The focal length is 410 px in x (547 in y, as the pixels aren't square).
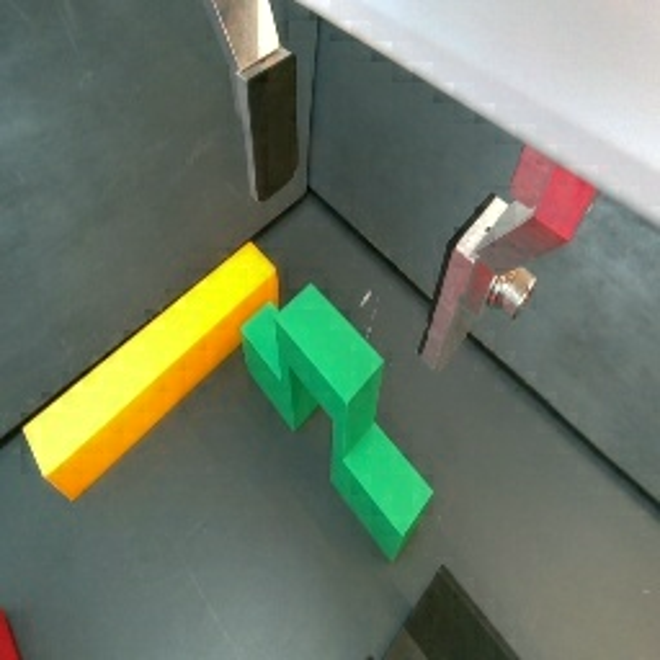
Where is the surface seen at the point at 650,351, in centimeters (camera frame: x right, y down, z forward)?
(22.3, 1.0, 27.1)

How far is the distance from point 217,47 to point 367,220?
18.5cm

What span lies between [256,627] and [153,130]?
30.7cm

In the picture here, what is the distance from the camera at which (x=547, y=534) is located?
280 millimetres

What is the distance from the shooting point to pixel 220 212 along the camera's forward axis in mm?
385

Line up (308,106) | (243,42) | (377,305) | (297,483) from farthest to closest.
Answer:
(308,106), (377,305), (297,483), (243,42)

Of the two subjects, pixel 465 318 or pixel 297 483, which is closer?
pixel 465 318

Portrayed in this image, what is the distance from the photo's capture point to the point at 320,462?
30.4 cm

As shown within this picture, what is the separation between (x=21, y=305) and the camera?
0.30 meters

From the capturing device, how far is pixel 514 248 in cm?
9.9

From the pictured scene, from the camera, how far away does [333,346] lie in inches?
9.05

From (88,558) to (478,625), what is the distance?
25.0 centimetres

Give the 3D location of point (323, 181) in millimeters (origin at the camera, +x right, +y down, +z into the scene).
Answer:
(1, -122, 434)

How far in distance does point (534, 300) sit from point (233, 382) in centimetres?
25.0

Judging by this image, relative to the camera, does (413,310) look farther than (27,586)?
Yes

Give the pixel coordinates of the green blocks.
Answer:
(336, 413)

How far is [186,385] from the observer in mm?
325

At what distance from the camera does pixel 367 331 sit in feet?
1.18
